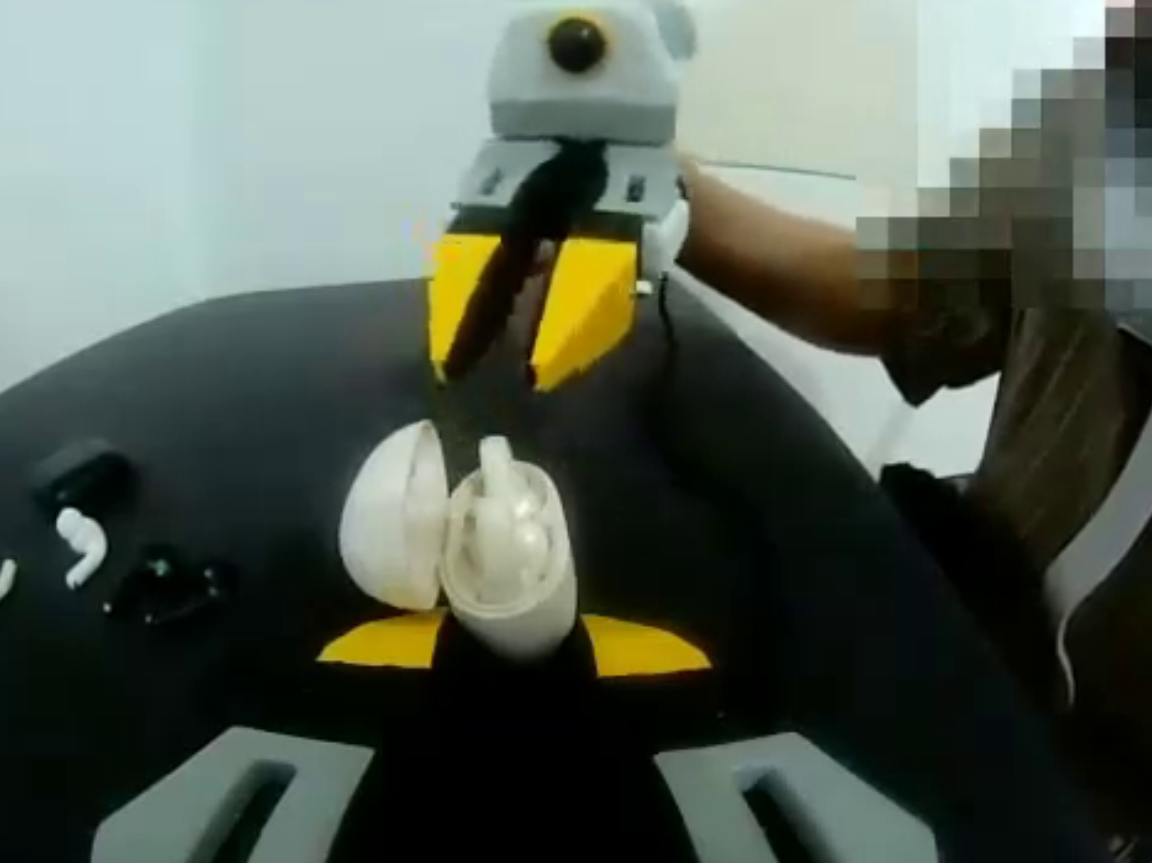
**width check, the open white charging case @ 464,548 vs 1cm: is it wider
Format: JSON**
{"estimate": true}

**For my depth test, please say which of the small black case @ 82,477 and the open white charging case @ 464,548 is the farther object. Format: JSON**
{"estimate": "small black case"}

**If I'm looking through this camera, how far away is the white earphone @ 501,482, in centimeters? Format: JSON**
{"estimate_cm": 10}

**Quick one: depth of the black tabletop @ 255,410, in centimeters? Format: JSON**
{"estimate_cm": 27}

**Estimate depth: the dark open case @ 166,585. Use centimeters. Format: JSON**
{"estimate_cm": 13}

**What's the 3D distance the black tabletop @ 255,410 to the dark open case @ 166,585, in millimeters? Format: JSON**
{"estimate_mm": 153}

